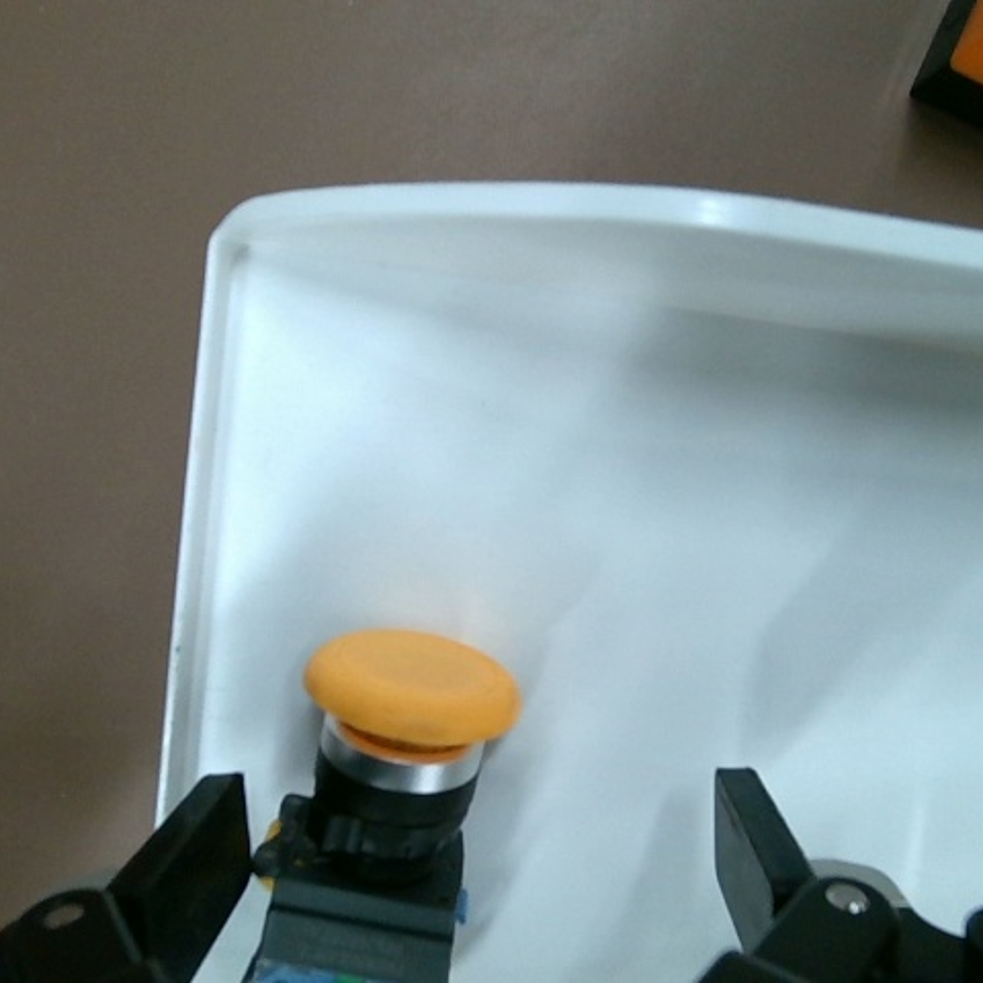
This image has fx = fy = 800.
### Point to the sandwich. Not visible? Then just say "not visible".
not visible

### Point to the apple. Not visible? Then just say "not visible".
not visible

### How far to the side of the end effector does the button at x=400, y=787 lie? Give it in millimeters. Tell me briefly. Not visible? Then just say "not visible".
Laterally, the button at x=400, y=787 lies away from the gripper tips by 14 mm left.

